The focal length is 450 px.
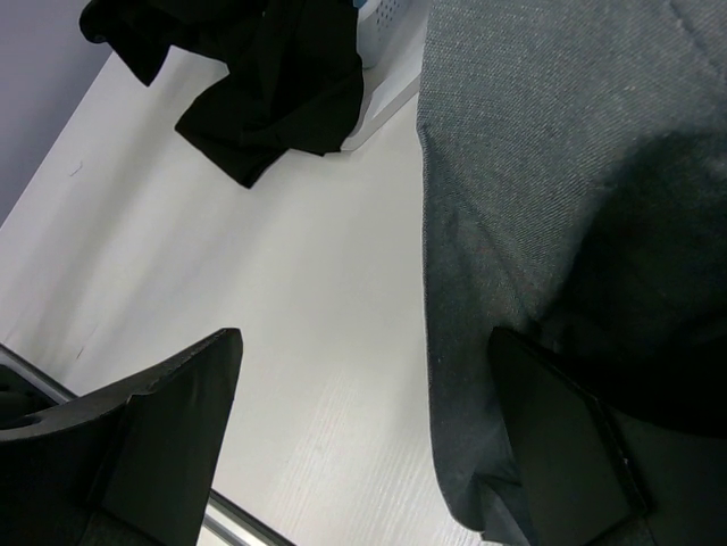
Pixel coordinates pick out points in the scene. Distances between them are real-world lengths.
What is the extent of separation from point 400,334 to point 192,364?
0.325 meters

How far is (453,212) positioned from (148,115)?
2.212 ft

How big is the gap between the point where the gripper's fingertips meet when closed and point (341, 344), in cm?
29.6

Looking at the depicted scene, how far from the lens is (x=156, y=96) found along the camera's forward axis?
657 mm

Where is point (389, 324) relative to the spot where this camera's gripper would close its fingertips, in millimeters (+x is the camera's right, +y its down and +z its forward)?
(22, 26, 282)

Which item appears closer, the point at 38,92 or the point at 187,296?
the point at 187,296

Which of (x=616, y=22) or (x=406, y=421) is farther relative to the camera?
(x=406, y=421)

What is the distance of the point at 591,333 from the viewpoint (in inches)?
5.28

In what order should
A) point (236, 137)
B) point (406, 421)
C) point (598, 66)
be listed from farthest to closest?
1. point (236, 137)
2. point (406, 421)
3. point (598, 66)

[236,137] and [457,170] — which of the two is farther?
[236,137]

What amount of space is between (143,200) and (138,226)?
3.9 cm

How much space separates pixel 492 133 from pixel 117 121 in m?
0.725

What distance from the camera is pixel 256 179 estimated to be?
0.541 meters

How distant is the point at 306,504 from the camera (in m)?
0.400

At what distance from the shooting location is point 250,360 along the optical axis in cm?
46.5

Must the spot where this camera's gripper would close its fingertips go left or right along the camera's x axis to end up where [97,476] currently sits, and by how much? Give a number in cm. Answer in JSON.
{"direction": "left", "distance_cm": 4.2}

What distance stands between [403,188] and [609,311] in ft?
1.193

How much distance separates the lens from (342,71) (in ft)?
1.523

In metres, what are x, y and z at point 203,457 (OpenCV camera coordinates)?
(-0.043, 0.047, 0.116)

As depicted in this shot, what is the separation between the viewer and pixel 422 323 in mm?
422

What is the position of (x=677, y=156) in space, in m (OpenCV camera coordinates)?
(0.069, -0.027, 0.098)

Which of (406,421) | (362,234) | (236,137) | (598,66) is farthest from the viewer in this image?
(236,137)

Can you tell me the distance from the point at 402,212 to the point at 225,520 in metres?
0.347

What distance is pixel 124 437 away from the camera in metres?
0.079

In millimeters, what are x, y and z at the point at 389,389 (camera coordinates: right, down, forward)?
(19, 103, 411)

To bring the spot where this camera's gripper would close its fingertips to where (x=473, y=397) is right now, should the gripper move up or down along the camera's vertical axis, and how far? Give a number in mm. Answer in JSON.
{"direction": "down", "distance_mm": 20}

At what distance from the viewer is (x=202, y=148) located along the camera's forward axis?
1.911 feet
